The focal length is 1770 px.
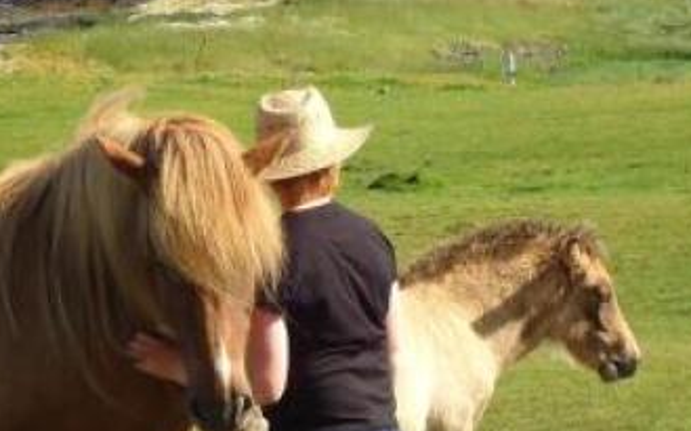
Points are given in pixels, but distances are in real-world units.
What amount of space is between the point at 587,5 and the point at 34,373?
56.0 meters

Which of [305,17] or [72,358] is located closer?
[72,358]

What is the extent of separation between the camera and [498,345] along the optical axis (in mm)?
9146

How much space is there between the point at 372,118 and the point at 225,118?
3.19 metres

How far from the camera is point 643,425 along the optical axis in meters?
13.6

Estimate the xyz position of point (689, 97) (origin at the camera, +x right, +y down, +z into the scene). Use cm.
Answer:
(672, -229, 3457)

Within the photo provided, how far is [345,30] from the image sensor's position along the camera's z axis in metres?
50.3

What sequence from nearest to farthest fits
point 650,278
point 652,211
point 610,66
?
point 650,278
point 652,211
point 610,66

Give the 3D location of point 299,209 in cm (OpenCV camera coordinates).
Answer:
(-14, -2, 534)

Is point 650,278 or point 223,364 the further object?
point 650,278

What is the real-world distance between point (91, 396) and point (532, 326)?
4182mm

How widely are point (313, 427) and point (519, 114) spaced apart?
28544mm

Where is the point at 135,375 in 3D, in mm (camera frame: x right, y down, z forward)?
(-649, 493, 5457)

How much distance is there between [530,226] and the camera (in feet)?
30.9

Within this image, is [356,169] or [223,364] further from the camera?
[356,169]

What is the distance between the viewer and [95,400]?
556 cm

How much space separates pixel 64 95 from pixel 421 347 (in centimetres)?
2813

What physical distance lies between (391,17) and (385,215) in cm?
2930

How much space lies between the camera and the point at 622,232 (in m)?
23.2

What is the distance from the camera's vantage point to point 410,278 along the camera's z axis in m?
9.22

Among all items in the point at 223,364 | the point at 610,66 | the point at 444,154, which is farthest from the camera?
the point at 610,66

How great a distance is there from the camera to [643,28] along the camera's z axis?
5581cm

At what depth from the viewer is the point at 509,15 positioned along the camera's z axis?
55580mm
